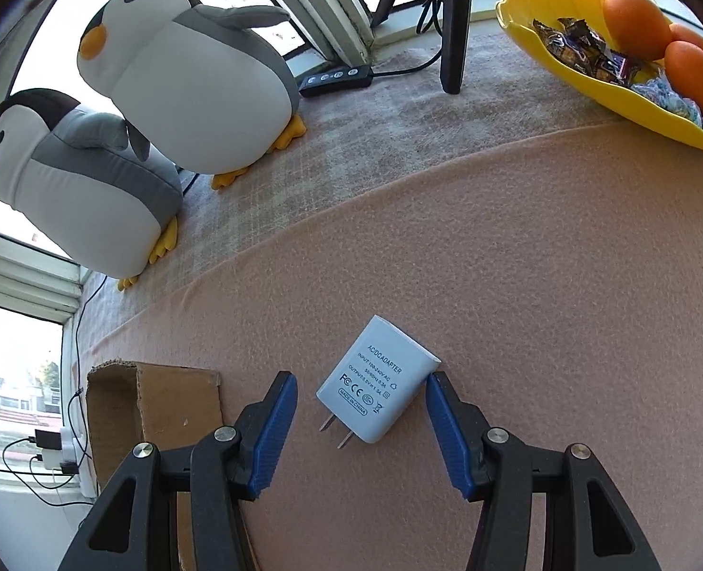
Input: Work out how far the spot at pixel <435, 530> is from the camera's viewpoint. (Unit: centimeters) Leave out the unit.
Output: 10.4
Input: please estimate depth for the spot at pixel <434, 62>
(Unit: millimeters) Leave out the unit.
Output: 177
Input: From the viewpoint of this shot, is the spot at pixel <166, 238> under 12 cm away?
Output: No.
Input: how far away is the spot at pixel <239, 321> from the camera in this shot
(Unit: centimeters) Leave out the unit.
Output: 19.0
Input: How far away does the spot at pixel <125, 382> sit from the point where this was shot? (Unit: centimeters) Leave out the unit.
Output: 21.8
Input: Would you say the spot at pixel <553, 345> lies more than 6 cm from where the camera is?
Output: Yes.
